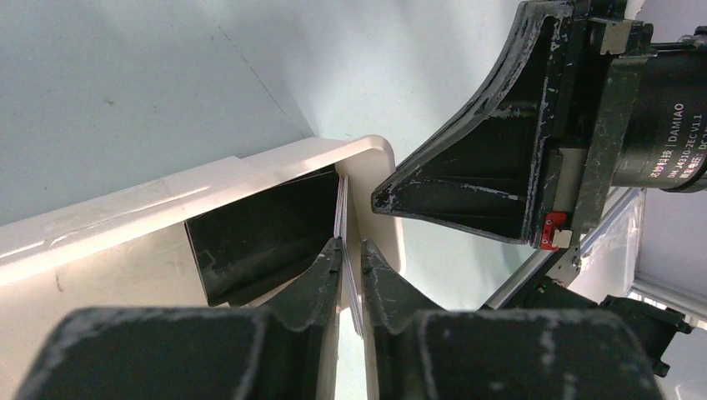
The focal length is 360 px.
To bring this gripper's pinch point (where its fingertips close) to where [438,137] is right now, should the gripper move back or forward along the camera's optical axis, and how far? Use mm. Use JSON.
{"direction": "forward", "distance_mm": 28}

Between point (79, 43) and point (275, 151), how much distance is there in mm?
99

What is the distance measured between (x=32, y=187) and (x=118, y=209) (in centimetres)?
5.0

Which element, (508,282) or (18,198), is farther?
(508,282)

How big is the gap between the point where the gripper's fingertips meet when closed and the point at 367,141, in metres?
0.06

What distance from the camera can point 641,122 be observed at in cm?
13.2

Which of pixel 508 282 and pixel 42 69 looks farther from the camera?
pixel 508 282

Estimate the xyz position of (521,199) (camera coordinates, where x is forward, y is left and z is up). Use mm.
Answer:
(164, -76, 0)

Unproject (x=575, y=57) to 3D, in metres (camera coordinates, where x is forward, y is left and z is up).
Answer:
(0.127, -0.078, 0.051)

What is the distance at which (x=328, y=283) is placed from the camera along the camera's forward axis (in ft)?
0.31

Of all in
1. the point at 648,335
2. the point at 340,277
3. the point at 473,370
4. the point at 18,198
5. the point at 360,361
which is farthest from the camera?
the point at 648,335

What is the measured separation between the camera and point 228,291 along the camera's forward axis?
0.20 meters

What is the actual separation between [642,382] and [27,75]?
0.699ft

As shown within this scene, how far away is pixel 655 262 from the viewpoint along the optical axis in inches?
25.35

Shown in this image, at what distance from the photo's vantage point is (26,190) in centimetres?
15.9

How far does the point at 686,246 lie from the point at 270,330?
0.78 meters

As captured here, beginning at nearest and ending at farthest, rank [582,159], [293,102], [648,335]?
1. [582,159]
2. [293,102]
3. [648,335]

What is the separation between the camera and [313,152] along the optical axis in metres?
0.18

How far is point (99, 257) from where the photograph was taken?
0.599 ft

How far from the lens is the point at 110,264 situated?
18.6 cm

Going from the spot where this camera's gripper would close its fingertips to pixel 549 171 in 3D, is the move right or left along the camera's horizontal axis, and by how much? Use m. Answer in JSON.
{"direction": "right", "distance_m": 0.079}

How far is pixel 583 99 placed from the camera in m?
0.14

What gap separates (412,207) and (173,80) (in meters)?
0.14

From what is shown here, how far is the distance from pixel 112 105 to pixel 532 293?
0.45 metres

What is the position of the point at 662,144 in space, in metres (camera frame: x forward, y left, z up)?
(0.132, -0.114, 0.021)

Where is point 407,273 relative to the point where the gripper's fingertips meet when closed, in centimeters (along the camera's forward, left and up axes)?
(16.9, -4.7, -4.6)
